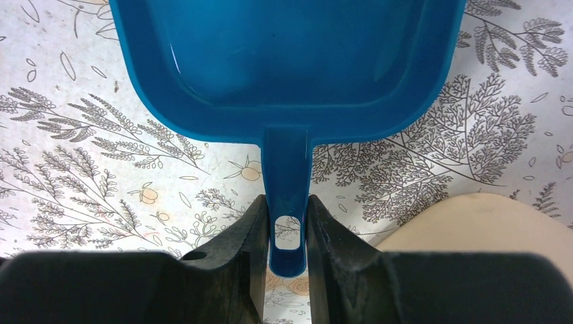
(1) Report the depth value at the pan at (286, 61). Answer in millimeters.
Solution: Approximately 125 mm.
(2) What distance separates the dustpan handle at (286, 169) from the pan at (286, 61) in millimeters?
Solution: Around 47 mm.
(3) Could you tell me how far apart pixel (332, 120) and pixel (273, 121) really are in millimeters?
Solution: They're about 25 mm apart.
